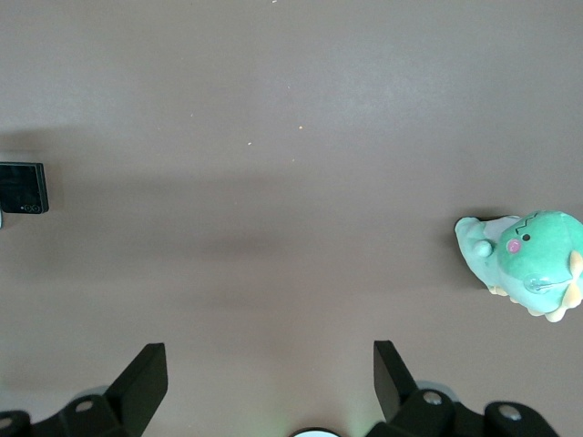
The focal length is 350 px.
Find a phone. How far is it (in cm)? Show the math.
Position in the image: (21, 188)
Edges: (24, 162), (24, 213)
Size in pixels = 213 − 162 = 51 px
Actual size ≈ 8.5 cm
Depth = focal length × actual size ÷ size in pixels = 350 × 8.5 ÷ 51 = 58.3 cm
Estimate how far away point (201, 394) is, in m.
0.667
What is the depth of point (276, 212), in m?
0.575
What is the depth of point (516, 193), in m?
0.548
